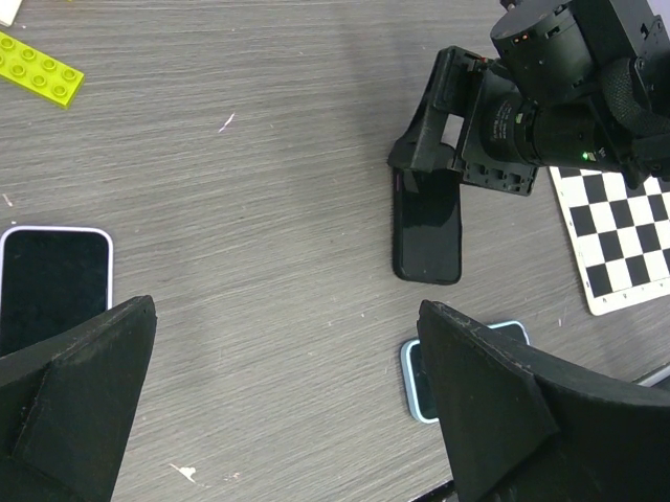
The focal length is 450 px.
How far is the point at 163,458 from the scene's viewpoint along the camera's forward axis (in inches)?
12.96

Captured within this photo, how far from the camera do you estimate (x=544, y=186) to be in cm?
56.2

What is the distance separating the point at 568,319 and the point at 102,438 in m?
0.541

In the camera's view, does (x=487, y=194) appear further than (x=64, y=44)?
Yes

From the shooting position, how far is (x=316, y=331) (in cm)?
40.2

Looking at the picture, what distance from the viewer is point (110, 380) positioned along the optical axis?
10.8cm

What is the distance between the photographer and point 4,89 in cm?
32.4

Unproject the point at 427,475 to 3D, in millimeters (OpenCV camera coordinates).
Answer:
(85, 207, 424)

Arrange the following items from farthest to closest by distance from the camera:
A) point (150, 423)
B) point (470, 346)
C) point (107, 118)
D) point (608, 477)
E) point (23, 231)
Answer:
1. point (107, 118)
2. point (150, 423)
3. point (23, 231)
4. point (470, 346)
5. point (608, 477)

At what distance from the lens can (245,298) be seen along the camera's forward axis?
1.243ft

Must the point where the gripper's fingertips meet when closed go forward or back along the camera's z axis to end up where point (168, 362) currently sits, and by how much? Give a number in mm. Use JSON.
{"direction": "forward", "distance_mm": 194}

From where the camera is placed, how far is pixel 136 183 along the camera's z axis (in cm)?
35.6

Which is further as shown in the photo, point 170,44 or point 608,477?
point 170,44

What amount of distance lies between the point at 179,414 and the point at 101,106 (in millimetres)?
258

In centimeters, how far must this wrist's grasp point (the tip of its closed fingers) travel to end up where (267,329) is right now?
24.3

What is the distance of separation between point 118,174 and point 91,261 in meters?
0.077

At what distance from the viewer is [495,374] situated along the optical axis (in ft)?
0.314

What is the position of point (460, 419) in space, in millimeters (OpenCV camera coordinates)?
(31, 42, 115)

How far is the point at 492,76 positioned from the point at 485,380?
327 mm

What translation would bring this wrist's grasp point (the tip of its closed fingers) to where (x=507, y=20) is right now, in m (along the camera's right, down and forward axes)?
(0.121, -0.158, 0.134)

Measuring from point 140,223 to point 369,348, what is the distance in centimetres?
22.9

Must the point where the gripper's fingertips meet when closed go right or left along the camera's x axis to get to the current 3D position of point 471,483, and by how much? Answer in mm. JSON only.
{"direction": "right", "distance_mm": 49}

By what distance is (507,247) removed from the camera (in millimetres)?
518

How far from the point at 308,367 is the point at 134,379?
0.278 meters

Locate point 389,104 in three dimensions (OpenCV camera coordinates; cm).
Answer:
(5.7, -15.5, 48.4)

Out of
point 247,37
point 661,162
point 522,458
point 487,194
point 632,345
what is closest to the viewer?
point 522,458

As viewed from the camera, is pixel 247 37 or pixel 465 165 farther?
pixel 247 37
